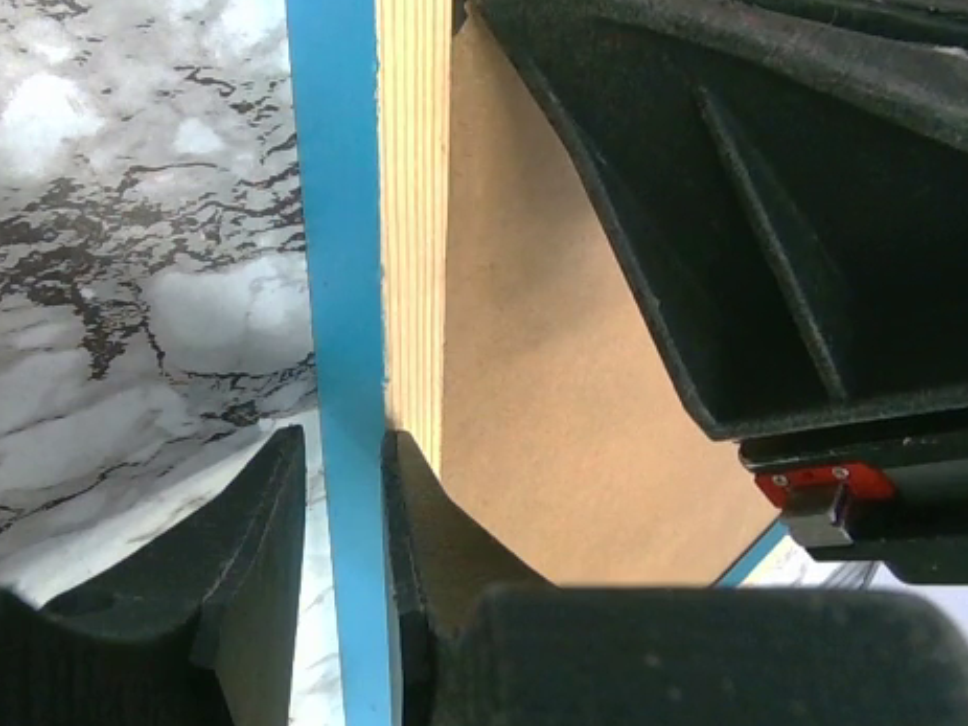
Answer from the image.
Query: Where's the brown backing board near 573,450 relative to the claw, left or right? Use a full sentence.
Result: For alignment with the brown backing board near 573,450, the direction of travel is right.
Query: how far ahead of the gripper tips is the brown backing board near 573,450 along its axis
Use a full sentence.
Result: Moving straight along its axis, the tool tip reaches the level of the brown backing board near 573,450 after 4.1 cm.
